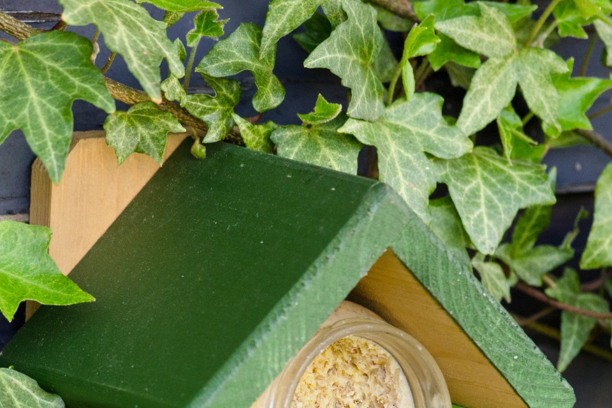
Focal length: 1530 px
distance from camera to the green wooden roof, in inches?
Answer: ~20.1 in
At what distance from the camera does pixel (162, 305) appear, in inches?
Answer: ~21.0 in
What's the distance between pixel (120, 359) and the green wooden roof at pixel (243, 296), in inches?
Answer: ~2.0 in
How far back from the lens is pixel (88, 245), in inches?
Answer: ~23.0 in
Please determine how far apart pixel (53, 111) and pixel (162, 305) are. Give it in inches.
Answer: ~3.0 in
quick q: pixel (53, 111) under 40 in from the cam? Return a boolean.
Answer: True
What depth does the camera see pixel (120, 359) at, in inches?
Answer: ~20.8 in
